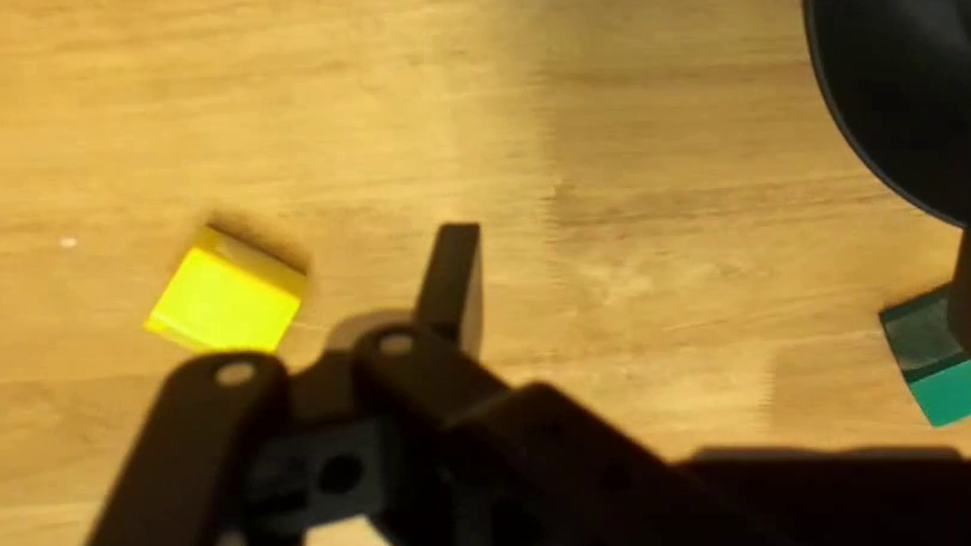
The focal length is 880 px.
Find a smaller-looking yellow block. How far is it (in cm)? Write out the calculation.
Location: (226, 305)
Opposite edges: (174, 275), (285, 330)
Apparent size = √((285 − 174)² + (330 − 275)²) = 124 px
True size ≈ 4.0 cm
Distance from the camera = focal length × true size / apparent size = 880 × 4.0 / 124 = 28.4 cm
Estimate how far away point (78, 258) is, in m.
0.32
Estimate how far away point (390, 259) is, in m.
0.32
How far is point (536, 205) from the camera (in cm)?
31.0
